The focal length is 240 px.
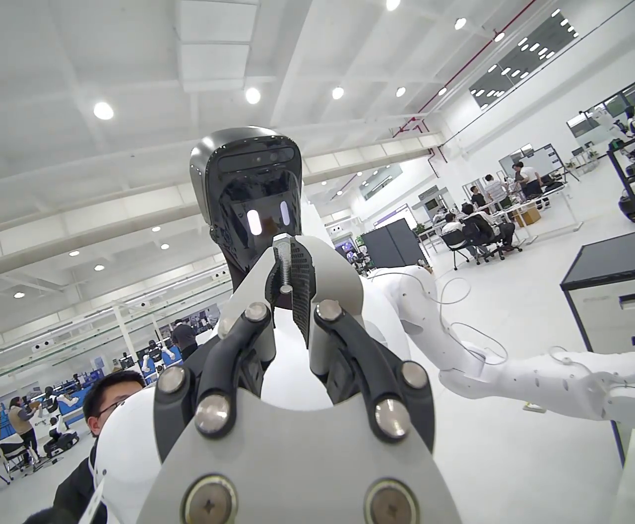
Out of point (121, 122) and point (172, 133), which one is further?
point (172, 133)

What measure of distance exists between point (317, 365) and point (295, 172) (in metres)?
0.31

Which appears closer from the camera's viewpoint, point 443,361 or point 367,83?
point 443,361

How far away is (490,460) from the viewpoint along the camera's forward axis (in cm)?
106.4

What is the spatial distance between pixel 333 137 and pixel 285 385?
18.670 feet

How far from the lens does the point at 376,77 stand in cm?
403.3

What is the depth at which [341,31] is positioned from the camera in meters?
3.05

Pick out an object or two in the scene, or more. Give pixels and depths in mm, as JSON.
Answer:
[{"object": "bolt", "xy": [284, 269], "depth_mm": 127}]

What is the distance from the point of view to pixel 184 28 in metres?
2.33

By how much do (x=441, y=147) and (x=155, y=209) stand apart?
690.9cm

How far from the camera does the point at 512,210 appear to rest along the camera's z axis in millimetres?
3617

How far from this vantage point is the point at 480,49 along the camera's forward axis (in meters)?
4.21

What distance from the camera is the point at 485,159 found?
5103 mm

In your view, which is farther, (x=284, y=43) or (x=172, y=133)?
(x=172, y=133)

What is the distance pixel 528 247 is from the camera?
12.449 ft

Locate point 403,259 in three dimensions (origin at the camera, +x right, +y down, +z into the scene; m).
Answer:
(1.787, 0.091, 4.215)

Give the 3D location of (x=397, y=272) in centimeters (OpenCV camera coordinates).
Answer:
(18.1, 3.5, 45.4)

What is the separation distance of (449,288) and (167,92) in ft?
16.13
